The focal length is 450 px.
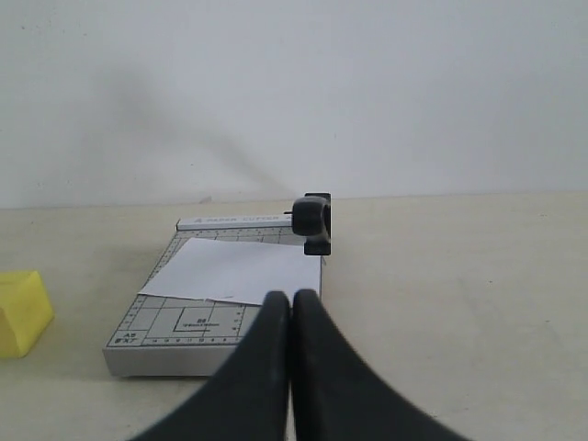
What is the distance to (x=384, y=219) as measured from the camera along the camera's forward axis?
0.642m

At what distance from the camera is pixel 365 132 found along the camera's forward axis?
666 millimetres

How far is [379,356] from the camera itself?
40.4cm

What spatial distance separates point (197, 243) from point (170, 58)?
280 mm

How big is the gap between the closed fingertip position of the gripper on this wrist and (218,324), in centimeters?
30.1

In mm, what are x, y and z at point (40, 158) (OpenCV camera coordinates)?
(-409, -70, 742)

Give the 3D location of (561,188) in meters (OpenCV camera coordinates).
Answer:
(0.397, -0.019, 0.674)

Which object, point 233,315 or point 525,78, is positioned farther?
point 525,78

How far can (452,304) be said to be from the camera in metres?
0.459

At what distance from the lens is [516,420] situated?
1.101 feet

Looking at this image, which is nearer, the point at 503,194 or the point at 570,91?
the point at 570,91

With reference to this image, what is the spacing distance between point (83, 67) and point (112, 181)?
0.597 ft

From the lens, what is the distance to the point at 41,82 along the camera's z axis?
26.88 inches

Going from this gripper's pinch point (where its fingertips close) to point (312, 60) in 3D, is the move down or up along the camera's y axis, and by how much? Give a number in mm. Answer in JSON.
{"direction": "up", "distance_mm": 227}

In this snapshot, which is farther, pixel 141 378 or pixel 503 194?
pixel 503 194

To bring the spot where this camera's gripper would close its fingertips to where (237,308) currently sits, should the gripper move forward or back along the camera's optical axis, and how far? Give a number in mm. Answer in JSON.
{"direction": "forward", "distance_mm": 301}

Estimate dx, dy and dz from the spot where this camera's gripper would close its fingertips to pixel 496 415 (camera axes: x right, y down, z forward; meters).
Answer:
(0.153, 0.128, 0.221)

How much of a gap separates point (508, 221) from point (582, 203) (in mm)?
122

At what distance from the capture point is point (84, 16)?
24.94 inches

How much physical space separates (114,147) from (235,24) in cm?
27.7

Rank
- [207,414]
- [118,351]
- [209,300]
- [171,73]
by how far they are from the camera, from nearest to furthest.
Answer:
[207,414] < [118,351] < [209,300] < [171,73]

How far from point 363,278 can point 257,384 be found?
45.0 cm

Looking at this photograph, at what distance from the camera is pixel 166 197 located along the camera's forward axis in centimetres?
75.1

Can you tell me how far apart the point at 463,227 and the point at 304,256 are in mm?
240

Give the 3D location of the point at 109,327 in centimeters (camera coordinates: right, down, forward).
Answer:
(-19.0, 13.1, 47.4)

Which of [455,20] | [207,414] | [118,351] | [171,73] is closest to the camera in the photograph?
[207,414]

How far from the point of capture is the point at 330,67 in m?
0.629
